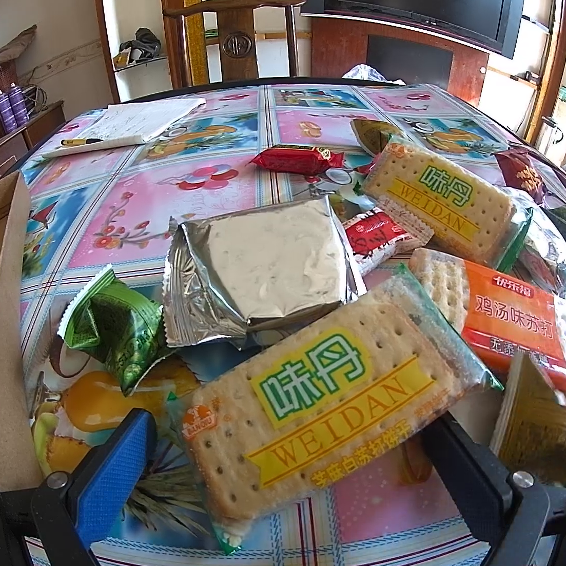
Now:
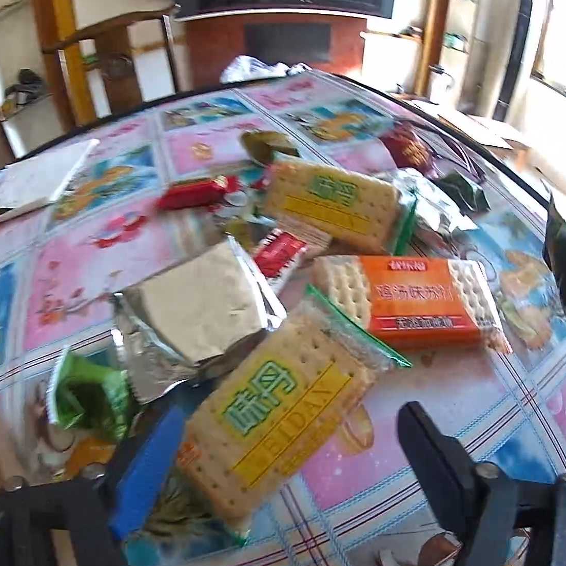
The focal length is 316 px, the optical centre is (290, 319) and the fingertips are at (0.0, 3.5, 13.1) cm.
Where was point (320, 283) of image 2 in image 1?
[416, 272]
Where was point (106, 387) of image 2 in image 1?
[134, 316]
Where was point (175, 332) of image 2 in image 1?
[233, 280]
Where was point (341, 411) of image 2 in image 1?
[410, 421]
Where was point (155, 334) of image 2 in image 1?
[209, 277]
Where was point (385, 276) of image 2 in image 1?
[487, 288]
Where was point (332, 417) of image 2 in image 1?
[398, 425]
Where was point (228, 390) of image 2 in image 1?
[276, 357]
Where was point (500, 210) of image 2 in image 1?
out of view
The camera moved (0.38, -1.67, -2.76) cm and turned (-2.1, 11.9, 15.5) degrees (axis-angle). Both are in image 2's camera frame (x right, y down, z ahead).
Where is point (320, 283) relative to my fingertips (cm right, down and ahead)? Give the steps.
In image 1: (416, 272)
Lens distortion: small
Corrected for the turn = (416, 272) rotated by (2.1, -11.9, -15.5) degrees = (329, 241)
Parallax in y = 241 - 283 = -42 px
Pixels from centre = 241 - 319 = -78 px
Depth = (focal length * move down - pixels from centre * move ahead) / parallax = (316 * (-1.67) - (-78) * (-2.76)) / (-42) = (-527.72 - 215.28) / (-42) = -743 / (-42) = 17.7 cm
Right of the camera = (x - centre x) * depth / focal length = (320 - 290) * 17.7 / 316 = 1.7 cm
Down from the camera = (y - centre y) * depth / focal length = (283 - 319) * 17.7 / 316 = -2.0 cm
From the fingertips = (right, down, depth) - fingertips = (1.7, -2.0, 17.7) - (0.0, 3.5, 13.1) = (1.7, -5.5, 4.6) cm
Between the fingers? no
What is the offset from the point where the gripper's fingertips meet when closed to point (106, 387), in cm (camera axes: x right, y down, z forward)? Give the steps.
In image 1: (134, 316)
Lens distortion: too large to triangulate
Depth: about 12.1 cm
Right of the camera: about -8.2 cm
Down from the camera: about 3.0 cm
From the fingertips = (right, down, depth) - fingertips = (-8.2, 3.0, 12.1) - (0.0, 3.5, 13.1) = (-8.2, -0.5, -1.0) cm
Between the fingers? no
